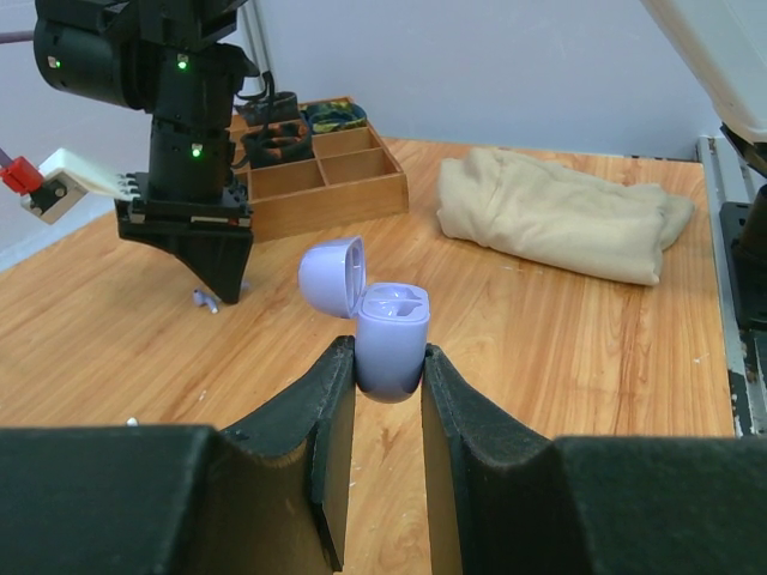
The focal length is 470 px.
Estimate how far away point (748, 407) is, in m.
0.303
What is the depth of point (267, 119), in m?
0.693
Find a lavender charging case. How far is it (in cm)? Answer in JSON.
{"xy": [392, 336], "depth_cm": 12.2}
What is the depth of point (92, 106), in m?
0.612
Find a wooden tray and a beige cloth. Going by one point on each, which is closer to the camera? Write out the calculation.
Wooden tray: pixel (324, 210), depth ≈ 52.3 cm
Beige cloth: pixel (551, 216), depth ≈ 45.5 cm
Comparison: 45.5 < 52.3
Answer: beige cloth
